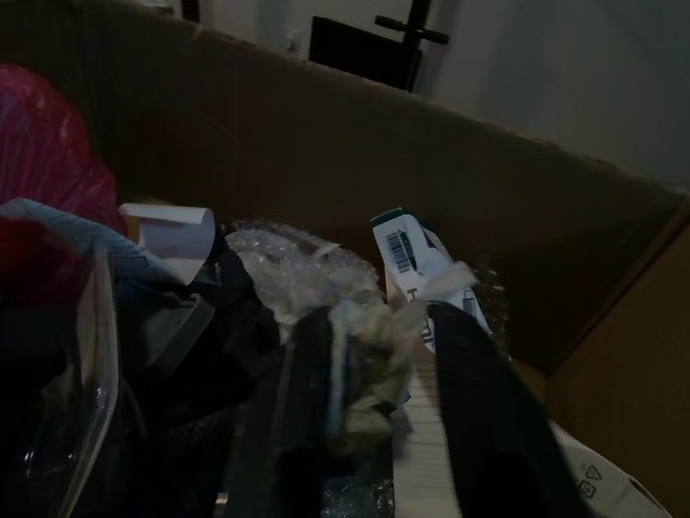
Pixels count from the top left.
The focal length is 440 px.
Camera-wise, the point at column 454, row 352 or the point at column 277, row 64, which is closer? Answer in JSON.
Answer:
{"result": "point at column 454, row 352"}
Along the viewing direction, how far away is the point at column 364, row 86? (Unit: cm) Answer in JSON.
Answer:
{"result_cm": 25.2}
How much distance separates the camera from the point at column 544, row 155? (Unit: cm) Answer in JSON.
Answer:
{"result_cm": 23.2}
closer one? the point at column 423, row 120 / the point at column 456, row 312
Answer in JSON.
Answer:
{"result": "point at column 456, row 312"}
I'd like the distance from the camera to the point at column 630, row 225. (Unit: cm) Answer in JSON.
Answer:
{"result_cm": 23.3}
